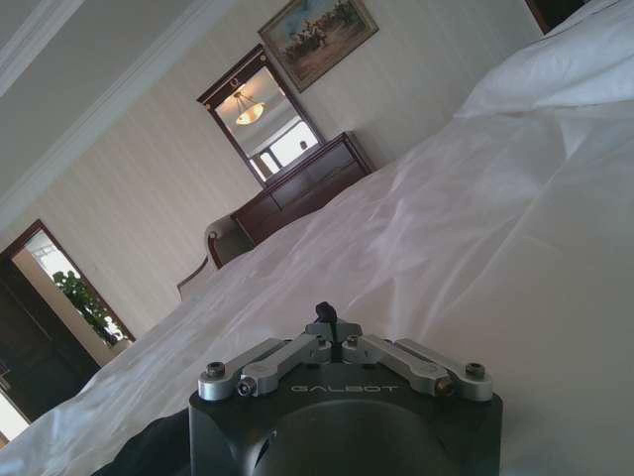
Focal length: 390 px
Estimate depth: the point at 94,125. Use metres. 3.620 m
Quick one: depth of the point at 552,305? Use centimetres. 15.8 cm
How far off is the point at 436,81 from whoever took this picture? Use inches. 118.6 in
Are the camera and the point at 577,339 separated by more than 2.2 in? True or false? True
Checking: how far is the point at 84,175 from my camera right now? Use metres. 3.836 m
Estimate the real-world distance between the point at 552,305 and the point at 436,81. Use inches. 127.7 in
